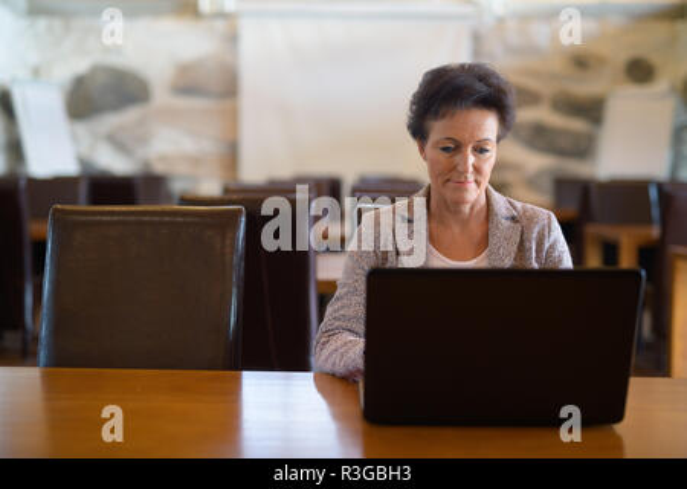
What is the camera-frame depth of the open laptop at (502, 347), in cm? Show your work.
Edges: (365, 347), (635, 347)
Physical size across the line of sight ≈ 31.2 cm
Size in the image = 635 − 365 = 270 px
Focal length ≈ 760 px
Depth = focal length × physical size / size in the image = 760 × 31.2 / 270 = 87.8 cm
